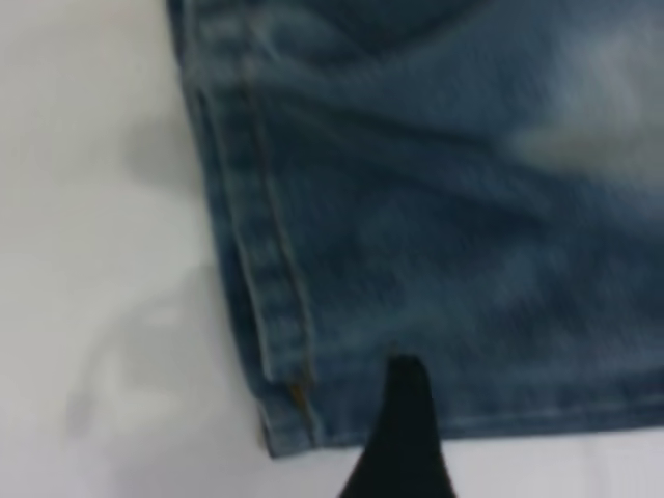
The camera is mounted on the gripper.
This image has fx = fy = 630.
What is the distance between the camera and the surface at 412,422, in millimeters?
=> 99
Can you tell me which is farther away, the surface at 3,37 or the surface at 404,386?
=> surface at 3,37
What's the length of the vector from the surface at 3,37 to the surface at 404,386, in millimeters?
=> 287
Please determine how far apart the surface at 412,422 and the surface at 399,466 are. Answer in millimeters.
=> 12
